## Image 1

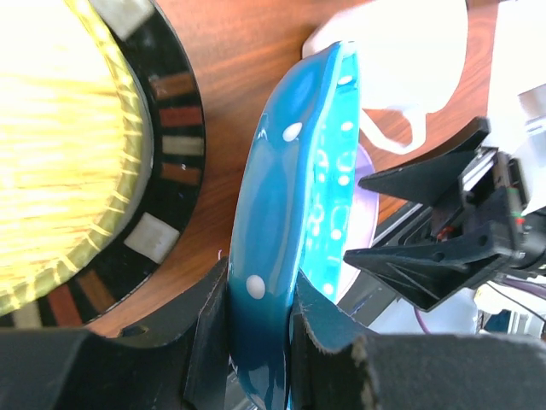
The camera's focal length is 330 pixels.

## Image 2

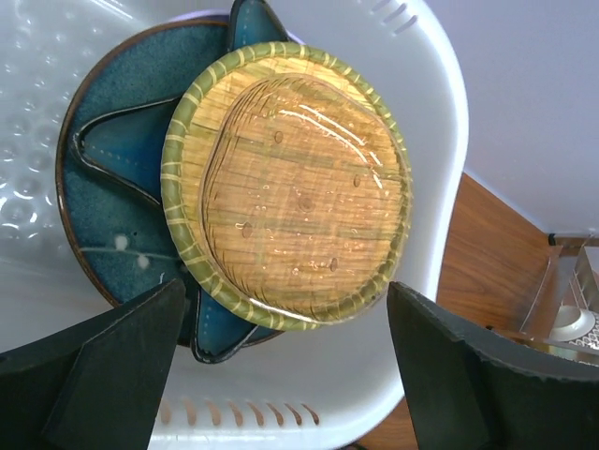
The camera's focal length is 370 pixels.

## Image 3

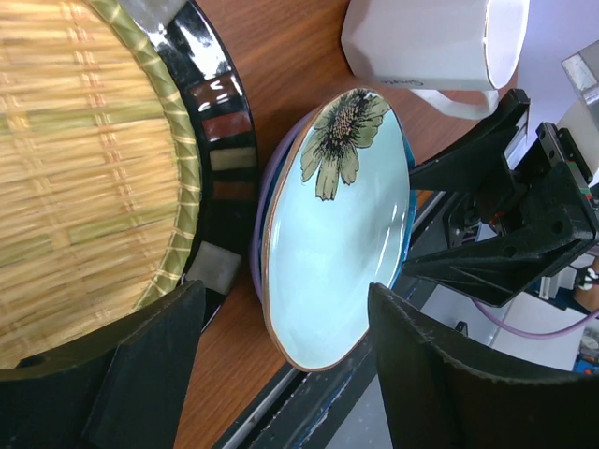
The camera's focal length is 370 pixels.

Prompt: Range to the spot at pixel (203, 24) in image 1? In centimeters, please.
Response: 23.2 cm

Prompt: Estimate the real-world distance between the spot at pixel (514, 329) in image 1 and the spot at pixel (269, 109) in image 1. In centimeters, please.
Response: 161.2 cm

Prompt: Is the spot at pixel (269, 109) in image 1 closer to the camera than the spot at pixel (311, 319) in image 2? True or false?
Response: True

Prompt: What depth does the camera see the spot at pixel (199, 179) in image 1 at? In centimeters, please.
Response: 22.9 cm

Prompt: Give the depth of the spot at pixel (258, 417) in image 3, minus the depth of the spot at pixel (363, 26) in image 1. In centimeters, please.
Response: 7.5 cm

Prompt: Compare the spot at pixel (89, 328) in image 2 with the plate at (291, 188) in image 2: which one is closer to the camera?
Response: The spot at pixel (89, 328) in image 2

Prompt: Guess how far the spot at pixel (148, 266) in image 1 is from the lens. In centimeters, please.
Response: 22.0 cm

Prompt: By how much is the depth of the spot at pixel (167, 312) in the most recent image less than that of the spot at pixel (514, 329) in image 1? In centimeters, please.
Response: 120.6 cm

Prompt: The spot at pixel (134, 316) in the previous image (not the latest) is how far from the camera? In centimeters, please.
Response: 10.3 cm

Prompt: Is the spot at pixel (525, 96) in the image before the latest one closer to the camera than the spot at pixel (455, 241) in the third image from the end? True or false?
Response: False

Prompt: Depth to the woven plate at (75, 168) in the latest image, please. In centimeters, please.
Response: 14.3 cm

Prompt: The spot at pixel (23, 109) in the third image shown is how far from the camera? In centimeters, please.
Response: 12.7 cm

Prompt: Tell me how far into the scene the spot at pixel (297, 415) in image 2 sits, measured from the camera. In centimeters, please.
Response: 19.5 cm

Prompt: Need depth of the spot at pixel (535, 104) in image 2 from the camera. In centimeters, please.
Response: 37.1 cm

